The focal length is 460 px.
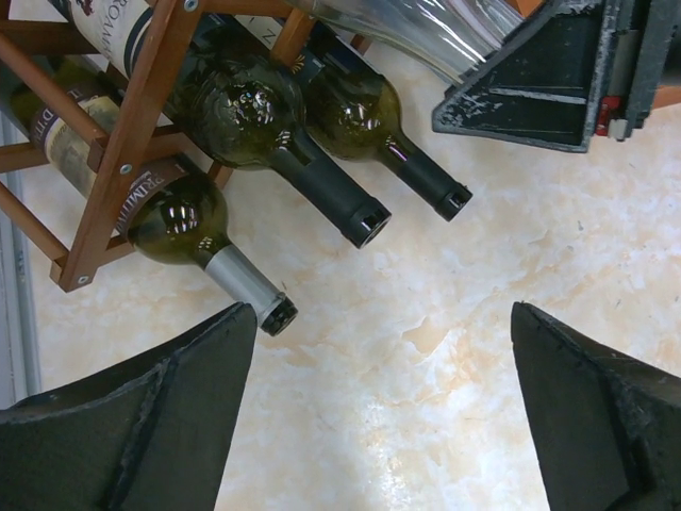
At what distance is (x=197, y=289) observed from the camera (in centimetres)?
41.9

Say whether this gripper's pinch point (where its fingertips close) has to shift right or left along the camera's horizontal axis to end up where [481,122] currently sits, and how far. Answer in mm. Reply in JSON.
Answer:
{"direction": "right", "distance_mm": 60}

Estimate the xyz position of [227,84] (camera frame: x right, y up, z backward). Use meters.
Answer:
(-0.064, 0.098, -0.268)

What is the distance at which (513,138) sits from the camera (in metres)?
0.229

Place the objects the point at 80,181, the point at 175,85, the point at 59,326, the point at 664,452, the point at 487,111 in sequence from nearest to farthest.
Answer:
the point at 664,452, the point at 487,111, the point at 175,85, the point at 80,181, the point at 59,326

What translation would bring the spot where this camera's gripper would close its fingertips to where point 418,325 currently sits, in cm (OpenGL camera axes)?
(5.8, -4.4, -26.4)

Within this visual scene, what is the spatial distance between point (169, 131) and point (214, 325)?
22.0cm

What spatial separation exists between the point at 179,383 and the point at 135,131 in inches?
8.08

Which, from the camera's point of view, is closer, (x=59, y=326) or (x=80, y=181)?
(x=80, y=181)

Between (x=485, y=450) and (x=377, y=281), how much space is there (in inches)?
6.93

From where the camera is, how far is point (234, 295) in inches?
13.16

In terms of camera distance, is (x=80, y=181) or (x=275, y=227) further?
(x=275, y=227)

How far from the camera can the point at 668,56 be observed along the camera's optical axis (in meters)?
0.185

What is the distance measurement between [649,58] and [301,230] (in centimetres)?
30.6

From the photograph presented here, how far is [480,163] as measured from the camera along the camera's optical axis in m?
0.446

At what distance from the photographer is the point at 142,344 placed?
40.9 centimetres

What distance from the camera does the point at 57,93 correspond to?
0.925ft

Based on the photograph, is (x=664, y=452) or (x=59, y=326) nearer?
(x=664, y=452)

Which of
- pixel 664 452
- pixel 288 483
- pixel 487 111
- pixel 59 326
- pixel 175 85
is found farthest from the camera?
pixel 59 326

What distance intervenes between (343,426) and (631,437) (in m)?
0.344

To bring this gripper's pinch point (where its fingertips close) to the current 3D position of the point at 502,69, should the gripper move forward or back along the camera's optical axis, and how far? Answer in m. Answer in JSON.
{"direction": "forward", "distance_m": 0.065}

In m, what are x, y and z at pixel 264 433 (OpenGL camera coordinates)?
(-0.063, -0.150, -0.394)

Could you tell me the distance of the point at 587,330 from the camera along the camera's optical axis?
411 mm

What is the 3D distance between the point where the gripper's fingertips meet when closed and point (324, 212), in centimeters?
13.7

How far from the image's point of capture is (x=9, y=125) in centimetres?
37.7

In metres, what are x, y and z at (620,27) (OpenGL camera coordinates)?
(0.117, 0.096, -0.181)

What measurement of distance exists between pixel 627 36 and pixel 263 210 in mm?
320
